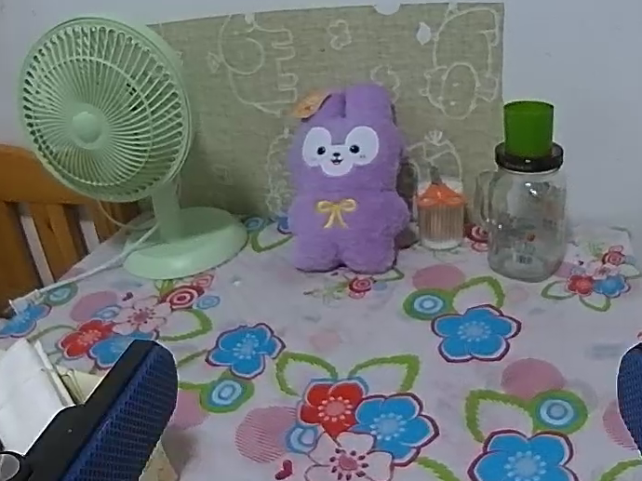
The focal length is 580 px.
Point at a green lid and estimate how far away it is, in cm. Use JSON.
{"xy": [527, 119], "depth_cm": 55.7}
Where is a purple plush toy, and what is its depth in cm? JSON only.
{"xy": [345, 216], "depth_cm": 63.5}
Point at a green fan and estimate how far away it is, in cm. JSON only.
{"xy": [102, 99], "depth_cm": 53.0}
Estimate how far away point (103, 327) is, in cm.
56.2
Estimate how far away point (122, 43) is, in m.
0.520
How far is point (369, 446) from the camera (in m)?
0.409
